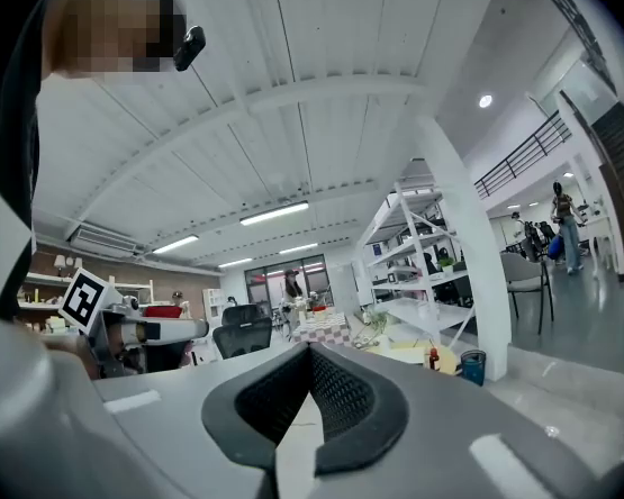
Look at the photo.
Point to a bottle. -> (434, 357)
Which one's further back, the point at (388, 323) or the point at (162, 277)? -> the point at (162, 277)
